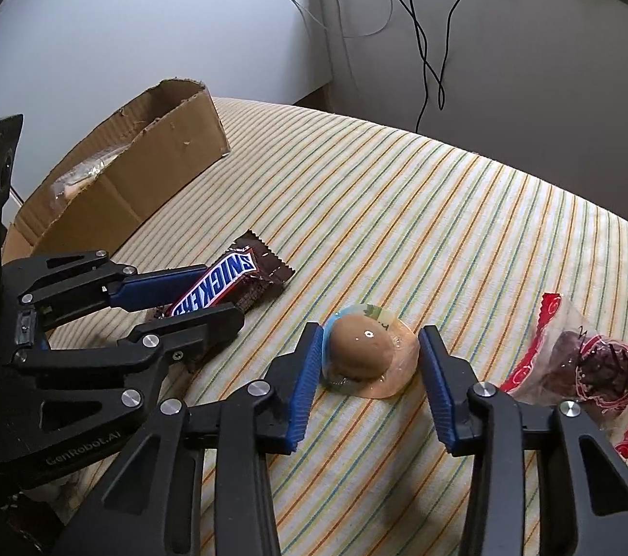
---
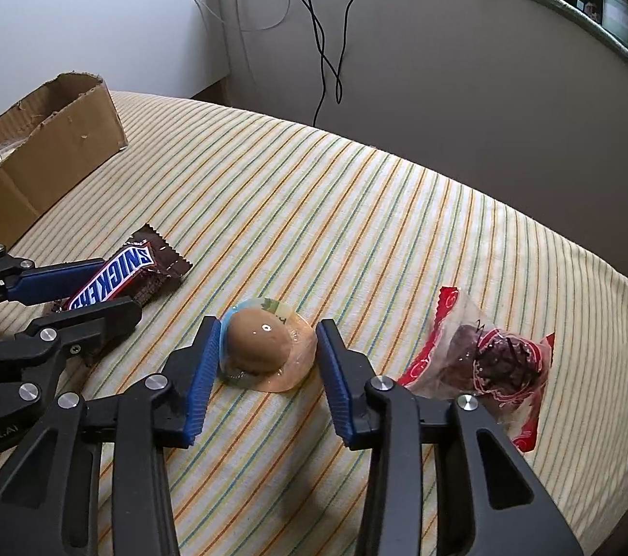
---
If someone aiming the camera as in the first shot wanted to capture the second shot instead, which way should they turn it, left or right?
right
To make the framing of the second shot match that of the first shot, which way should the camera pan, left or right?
left
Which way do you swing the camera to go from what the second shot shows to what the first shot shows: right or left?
left
